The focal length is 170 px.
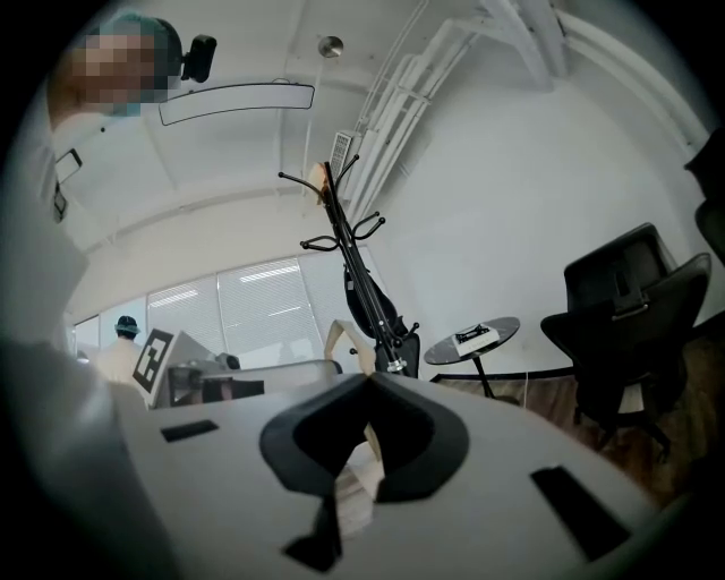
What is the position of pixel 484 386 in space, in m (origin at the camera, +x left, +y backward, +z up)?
(-0.985, -1.148, -0.831)

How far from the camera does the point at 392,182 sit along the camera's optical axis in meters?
2.258

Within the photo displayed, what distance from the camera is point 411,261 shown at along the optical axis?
7.626ft

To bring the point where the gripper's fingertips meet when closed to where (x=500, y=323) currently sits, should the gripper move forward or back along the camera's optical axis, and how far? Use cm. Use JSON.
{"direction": "forward", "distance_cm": 103.7}

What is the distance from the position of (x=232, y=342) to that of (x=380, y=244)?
2485mm

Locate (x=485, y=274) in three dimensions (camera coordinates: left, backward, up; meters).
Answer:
(-1.139, -1.448, 0.125)

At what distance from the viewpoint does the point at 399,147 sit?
1.628 meters

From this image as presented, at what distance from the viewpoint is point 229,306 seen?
66.18 inches

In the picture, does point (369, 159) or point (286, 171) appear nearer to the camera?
point (369, 159)

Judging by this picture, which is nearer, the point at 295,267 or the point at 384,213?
the point at 295,267

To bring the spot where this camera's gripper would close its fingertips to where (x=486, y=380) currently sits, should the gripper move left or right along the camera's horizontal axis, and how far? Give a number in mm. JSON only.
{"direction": "right", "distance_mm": 1004}

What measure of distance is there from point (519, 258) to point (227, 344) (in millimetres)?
2966

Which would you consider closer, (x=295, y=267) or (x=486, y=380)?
(x=486, y=380)

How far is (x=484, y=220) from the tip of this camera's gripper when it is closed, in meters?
1.754

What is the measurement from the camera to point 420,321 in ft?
7.845

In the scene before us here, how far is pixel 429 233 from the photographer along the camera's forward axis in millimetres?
1939

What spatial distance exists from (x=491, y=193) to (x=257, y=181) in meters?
2.899

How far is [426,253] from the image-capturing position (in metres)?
2.065

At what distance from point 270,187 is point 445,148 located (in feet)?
7.974

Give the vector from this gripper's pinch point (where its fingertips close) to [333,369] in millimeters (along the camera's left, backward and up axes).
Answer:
(17, -10, -7)

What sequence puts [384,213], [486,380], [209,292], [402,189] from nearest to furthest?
1. [486,380]
2. [209,292]
3. [402,189]
4. [384,213]

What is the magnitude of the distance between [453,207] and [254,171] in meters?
2.607

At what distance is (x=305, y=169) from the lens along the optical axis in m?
1.835

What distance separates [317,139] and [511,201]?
89.59 inches

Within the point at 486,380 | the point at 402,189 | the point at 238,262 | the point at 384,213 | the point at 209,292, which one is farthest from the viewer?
the point at 384,213

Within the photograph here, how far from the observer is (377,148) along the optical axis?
1586 mm

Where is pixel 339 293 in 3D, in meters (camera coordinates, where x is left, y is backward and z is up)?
(0.351, -2.188, -0.081)
